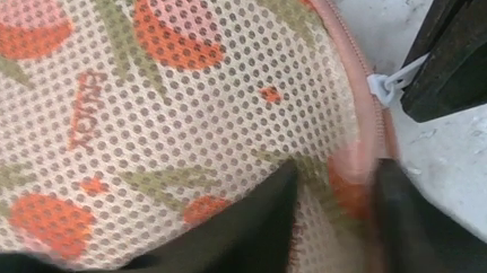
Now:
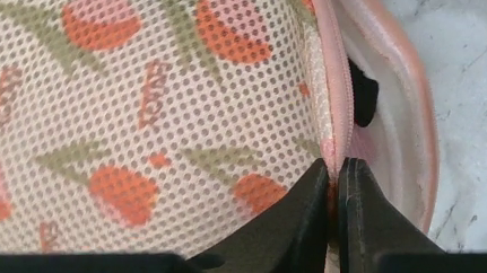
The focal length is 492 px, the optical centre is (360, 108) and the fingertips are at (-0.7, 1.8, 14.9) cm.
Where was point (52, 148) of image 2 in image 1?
out of view
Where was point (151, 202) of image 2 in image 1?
[86, 234]
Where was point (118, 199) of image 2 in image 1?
[45, 231]
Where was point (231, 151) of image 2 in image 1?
[179, 172]
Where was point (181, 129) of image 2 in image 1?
[119, 149]
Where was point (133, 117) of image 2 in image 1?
[63, 137]
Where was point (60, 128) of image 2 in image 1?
out of view
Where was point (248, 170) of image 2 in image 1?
[199, 193]
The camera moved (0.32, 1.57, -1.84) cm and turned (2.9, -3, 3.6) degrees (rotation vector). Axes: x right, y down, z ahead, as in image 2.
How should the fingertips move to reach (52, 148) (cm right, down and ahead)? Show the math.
Same point in image 1: out of view, so can't triangulate
Depth ≈ 15.6 cm
Right of the camera = (x - centre x) * depth / focal length = (52 - 360) * 15.6 / 492 = -9.8 cm
Down from the camera = (y - centre y) * depth / focal length = (148 - 108) * 15.6 / 492 = 1.3 cm
Offset = (right, down, depth) - fingertips = (-9.8, 1.3, 15.6) - (-0.7, 1.8, 14.9) = (-9.1, -0.5, 0.7) cm
Between the fingers? no
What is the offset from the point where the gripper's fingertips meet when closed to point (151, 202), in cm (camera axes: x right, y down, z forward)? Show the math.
Same point in image 1: (86, 234)
Lens distortion: small
Without the rotation = (86, 234) rotated by (-2.9, 3, -3.6) degrees = (124, 273)
Disparity in y = 273 - 202 = 71 px
Pixels from centre = 273 - 108 = 165 px
Depth = (focal length * move down - pixels from centre * move ahead) / disparity = (492 * 1.57 - 165 * (-1.84)) / 71 = (772.44 - (-303.6)) / 71 = 1076.04 / 71 = 15.2 cm
Right of the camera = (x - centre x) * depth / focal length = (151 - 360) * 15.2 / 492 = -6.5 cm
Down from the camera = (y - centre y) * depth / focal length = (202 - 108) * 15.2 / 492 = 2.9 cm
Offset = (right, down, depth) - fingertips = (-6.5, 2.9, 15.2) - (-0.7, 1.8, 14.9) = (-5.8, 1.1, 0.3) cm
Between the fingers? no
